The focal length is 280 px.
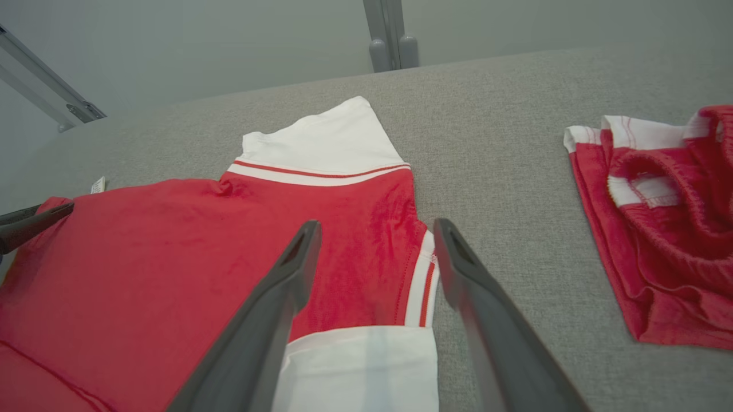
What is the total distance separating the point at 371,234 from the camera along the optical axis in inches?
7.75

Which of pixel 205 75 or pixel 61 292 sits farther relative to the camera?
pixel 205 75

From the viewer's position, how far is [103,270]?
0.246 m

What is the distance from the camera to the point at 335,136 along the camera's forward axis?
0.898 ft

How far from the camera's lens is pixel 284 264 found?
0.280ft

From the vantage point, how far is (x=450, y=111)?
0.264m

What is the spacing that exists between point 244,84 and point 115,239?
0.636 metres

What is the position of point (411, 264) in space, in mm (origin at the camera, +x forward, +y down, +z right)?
(181, 37, 29)

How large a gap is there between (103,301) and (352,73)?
664 mm

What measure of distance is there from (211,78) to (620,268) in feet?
3.043

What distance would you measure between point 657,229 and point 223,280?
0.281 meters

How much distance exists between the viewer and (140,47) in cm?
71.4

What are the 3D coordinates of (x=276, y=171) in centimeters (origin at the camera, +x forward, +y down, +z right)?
(25.6, -3.1, -8.0)

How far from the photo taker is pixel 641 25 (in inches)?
20.43

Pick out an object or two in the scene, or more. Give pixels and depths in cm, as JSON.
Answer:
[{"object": "garment", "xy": [172, 257], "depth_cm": 23.5}, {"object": "grey post", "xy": [391, 34], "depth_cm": 62.3}]

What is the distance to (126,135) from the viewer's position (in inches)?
15.31

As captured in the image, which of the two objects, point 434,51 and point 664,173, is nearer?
point 664,173

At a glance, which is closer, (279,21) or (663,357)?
(663,357)
